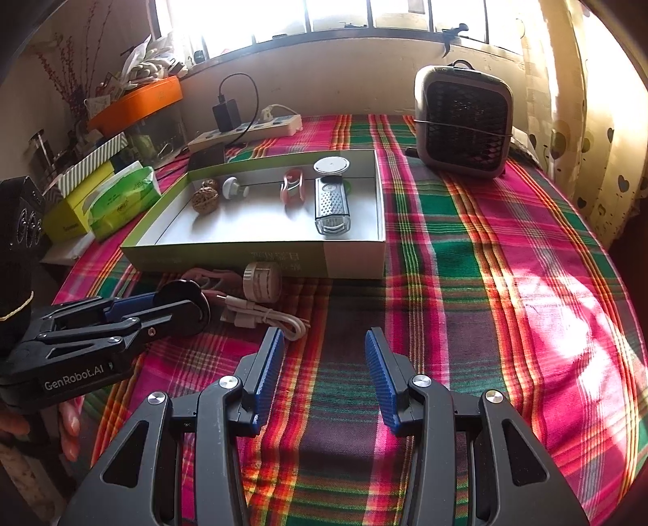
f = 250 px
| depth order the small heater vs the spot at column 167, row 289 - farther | small heater |
